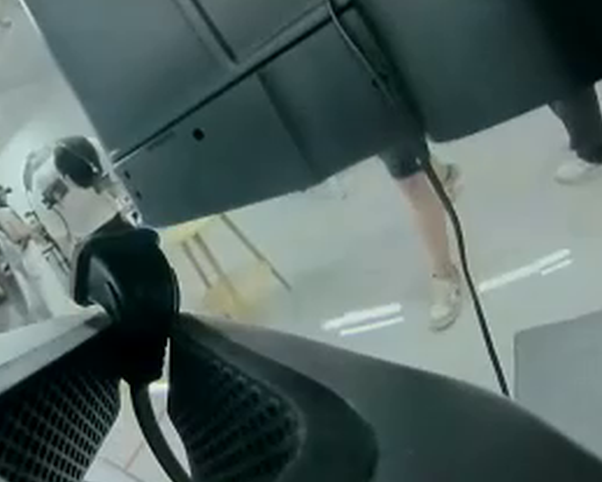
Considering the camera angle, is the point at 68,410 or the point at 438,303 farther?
the point at 438,303

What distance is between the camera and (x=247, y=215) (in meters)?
2.788

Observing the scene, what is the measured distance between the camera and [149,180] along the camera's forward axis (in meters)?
0.383

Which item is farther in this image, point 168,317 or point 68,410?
point 168,317

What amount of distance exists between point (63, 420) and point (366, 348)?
1273 mm

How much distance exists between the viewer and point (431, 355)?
3.708ft

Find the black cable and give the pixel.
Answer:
[124,294]

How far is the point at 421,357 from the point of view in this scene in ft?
3.741

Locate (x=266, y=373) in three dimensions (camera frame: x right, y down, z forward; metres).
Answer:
(-0.006, 0.029, 0.080)

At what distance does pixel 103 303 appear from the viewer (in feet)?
0.305

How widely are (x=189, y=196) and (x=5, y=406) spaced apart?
0.331 metres

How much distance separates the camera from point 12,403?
0.054m

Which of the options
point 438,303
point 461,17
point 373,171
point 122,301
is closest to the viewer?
point 122,301

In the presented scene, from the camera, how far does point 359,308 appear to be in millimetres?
1441

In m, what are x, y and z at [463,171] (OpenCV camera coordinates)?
(0.806, -0.303, 1.774)

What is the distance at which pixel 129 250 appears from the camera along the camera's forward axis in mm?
95

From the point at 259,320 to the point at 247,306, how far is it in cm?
15.2
